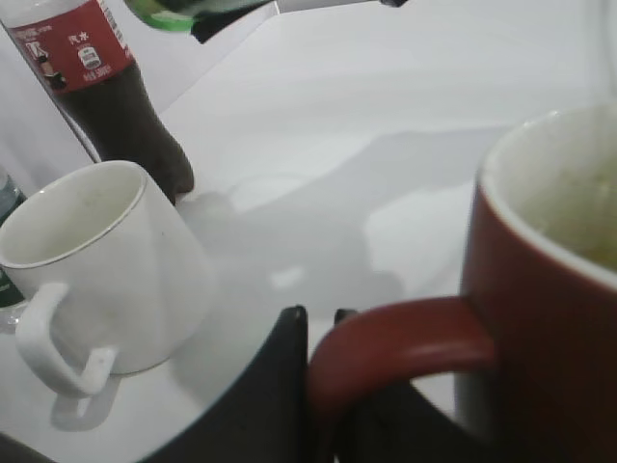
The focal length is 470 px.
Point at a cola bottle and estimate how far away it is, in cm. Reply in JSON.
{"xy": [106, 92], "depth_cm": 32.8}
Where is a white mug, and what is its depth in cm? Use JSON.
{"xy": [101, 265], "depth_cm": 22.8}
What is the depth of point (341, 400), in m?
0.073
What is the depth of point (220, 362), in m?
0.255
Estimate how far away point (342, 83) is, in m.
0.483
